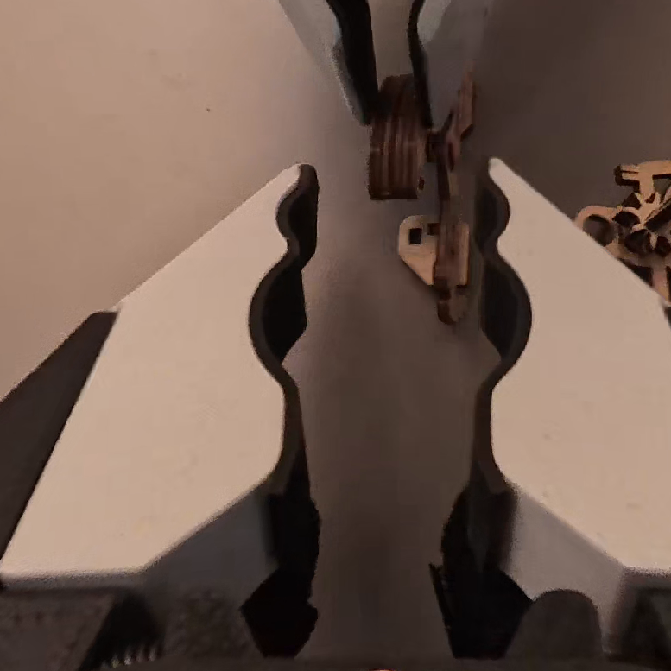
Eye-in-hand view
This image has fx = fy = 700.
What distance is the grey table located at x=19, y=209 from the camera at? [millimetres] 179 millimetres.
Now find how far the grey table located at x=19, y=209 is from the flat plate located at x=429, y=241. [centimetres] 10.3 centimetres.
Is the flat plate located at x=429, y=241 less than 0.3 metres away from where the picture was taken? Yes.
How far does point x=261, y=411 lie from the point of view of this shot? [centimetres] 8.3 centimetres.
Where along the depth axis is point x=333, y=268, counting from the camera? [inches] 6.8 inches.
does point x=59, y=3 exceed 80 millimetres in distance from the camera Yes.
